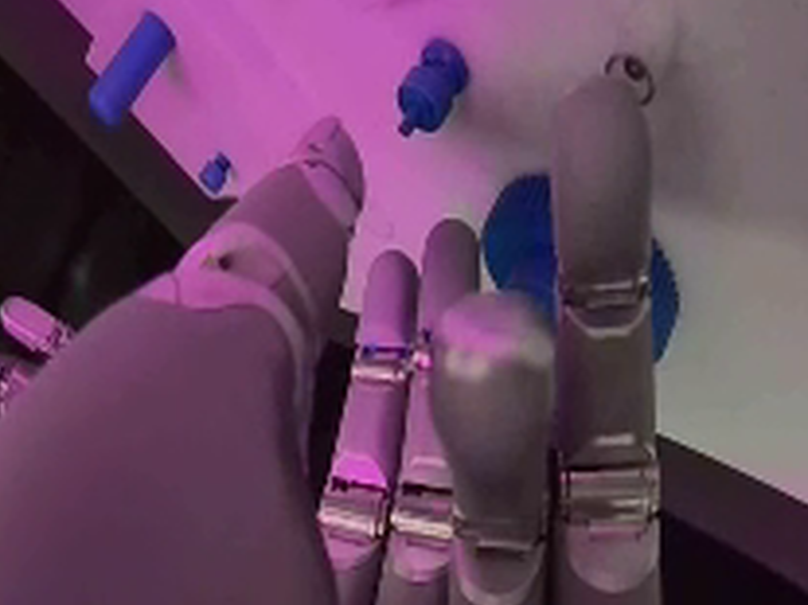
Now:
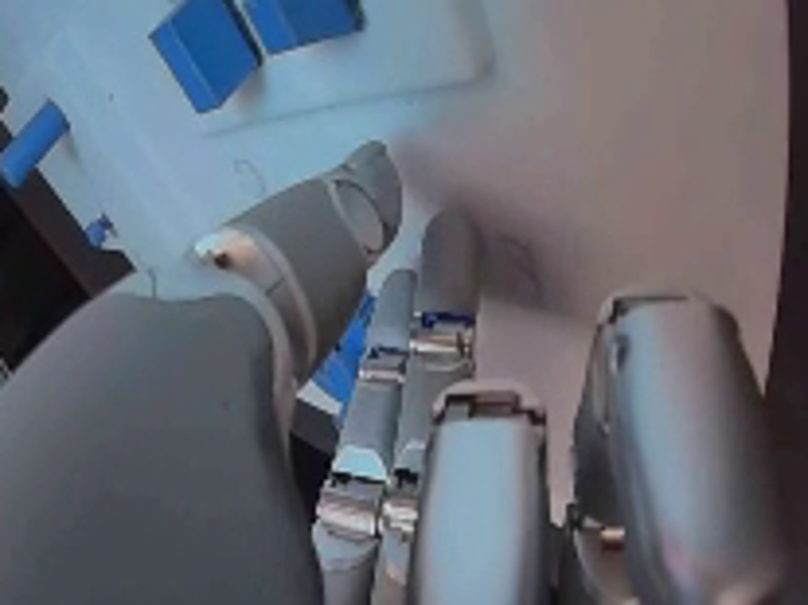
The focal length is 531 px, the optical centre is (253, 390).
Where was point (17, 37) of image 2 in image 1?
out of view
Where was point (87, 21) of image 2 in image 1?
out of view
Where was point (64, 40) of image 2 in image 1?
out of view
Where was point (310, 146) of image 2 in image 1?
out of view
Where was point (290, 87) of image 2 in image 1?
out of view
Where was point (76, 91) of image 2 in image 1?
out of view
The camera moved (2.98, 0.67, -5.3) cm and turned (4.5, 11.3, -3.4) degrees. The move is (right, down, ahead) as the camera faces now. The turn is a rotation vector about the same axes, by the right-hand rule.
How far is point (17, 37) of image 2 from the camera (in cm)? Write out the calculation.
Match in image 1: out of view, so can't triangulate
Depth ≈ 23.7 cm
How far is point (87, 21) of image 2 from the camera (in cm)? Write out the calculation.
Match in image 1: out of view, so can't triangulate
Depth ≈ 18.2 cm
